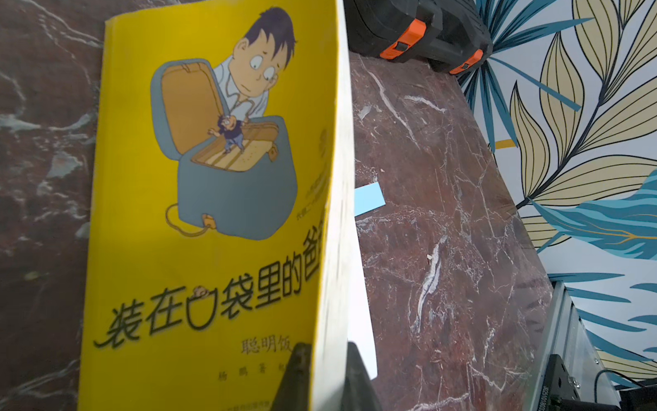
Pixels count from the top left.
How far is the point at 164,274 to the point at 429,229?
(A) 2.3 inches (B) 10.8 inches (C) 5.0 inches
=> (B)
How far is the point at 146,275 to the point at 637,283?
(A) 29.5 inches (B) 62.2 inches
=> (A)
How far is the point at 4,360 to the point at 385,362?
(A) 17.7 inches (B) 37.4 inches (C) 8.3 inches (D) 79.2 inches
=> (C)
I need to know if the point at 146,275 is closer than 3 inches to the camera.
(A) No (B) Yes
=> (A)
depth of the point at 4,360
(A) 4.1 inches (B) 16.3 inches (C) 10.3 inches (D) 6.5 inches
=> (A)
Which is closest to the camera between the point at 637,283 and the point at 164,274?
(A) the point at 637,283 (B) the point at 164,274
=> (B)
